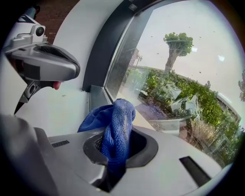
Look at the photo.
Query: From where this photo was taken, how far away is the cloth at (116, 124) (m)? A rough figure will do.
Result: It's 0.08 m away.
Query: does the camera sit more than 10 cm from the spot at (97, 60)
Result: yep
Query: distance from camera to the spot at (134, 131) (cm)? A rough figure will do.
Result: Somewhere near 8 cm.
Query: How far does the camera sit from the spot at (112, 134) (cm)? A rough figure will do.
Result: Estimated at 7 cm.
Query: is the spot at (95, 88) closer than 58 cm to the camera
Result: yep
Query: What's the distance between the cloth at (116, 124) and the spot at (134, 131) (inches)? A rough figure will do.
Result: approx 1 in
